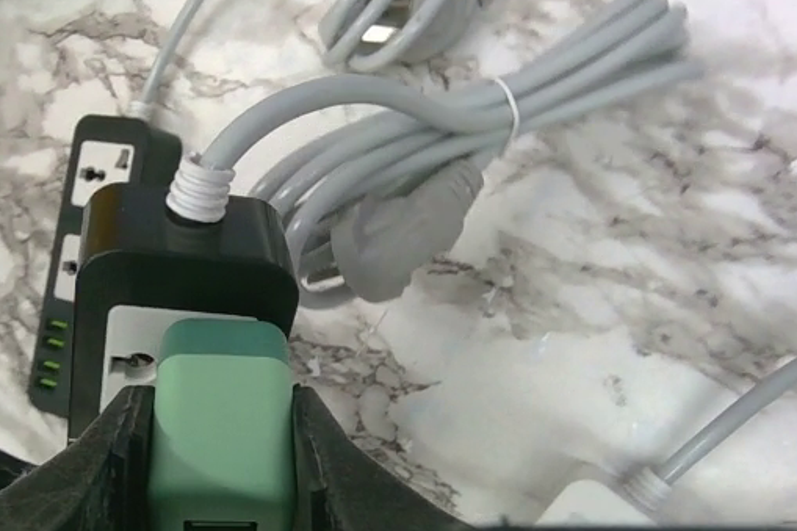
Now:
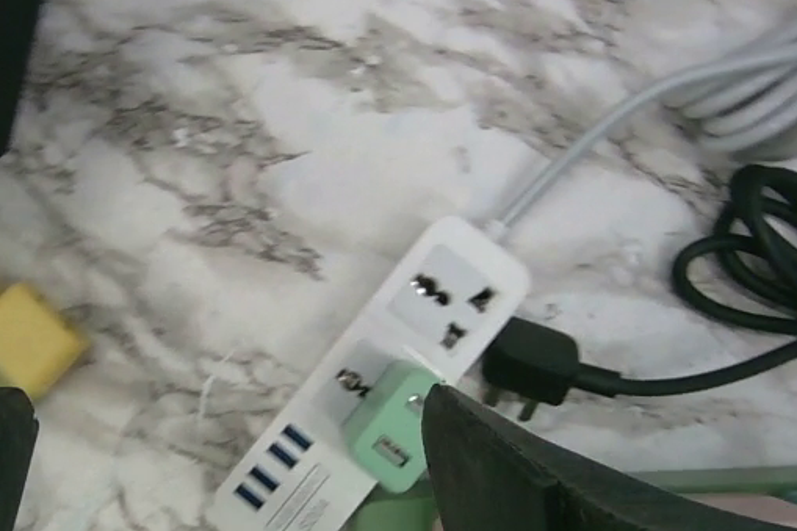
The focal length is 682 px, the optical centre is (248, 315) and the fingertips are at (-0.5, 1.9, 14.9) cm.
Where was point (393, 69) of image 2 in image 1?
[529, 291]
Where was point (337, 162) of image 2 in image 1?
[473, 393]
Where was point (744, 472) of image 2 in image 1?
out of view
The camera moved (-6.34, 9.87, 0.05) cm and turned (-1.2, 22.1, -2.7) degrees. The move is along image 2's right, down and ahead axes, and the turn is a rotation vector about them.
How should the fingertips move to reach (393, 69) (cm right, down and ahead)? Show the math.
In image 1: (529, 291)
Lens distortion: small
Without the rotation = (529, 291) rotated by (1.2, -22.1, 2.7) degrees = (253, 285)
Disparity in y = 285 - 69 = 216 px
Pixels from centre = 285 - 315 = -30 px
Depth = (focal length × move down - pixels from centre × move ahead) / disparity = (682 × 9.87 - (-30) × 0.05) / 216 = (6731.34 - (-1.5)) / 216 = 6732.84 / 216 = 31.2 cm
Right of the camera = (x - centre x) × depth / focal length = (393 - 248) × 31.2 / 682 = 6.6 cm
Down from the camera = (y - centre y) × depth / focal length = (69 - 315) × 31.2 / 682 = -11.3 cm
From the fingertips = (right, down, depth) - fingertips = (6.6, -11.3, 31.2) - (-0.5, 1.9, 14.9) = (7.1, -13.2, 16.3) cm
Is that point where the fingertips would close? no
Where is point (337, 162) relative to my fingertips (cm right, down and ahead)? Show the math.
In image 1: (473, 393)
Lens distortion: small
Without the rotation = (473, 393) rotated by (1.2, -22.1, 2.7) degrees = (199, 379)
Disparity in y = 379 - 162 = 217 px
Pixels from centre = 379 - 315 = 64 px
Depth = (focal length × move down - pixels from centre × move ahead) / disparity = (682 × 9.87 - 64 × 0.05) / 217 = (6731.34 - 3.2) / 217 = 6728.14 / 217 = 31.0 cm
Right of the camera = (x - centre x) × depth / focal length = (337 - 248) × 31.0 / 682 = 4.0 cm
Down from the camera = (y - centre y) × depth / focal length = (162 - 315) × 31.0 / 682 = -7.0 cm
From the fingertips = (right, down, depth) - fingertips = (4.0, -7.0, 31.0) - (-0.5, 1.9, 14.9) = (4.5, -8.9, 16.1) cm
Is that point where the fingertips would close? no
